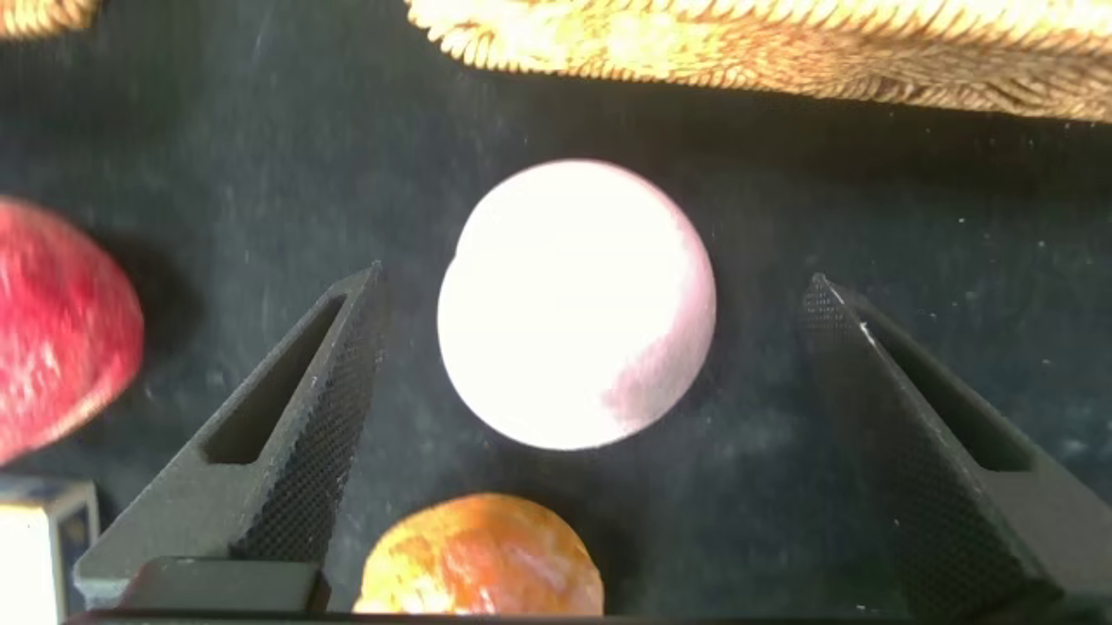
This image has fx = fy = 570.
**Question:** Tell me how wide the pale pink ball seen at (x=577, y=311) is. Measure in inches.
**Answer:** That'd be about 2.4 in.

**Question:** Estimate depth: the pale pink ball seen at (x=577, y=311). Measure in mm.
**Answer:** Around 119 mm.

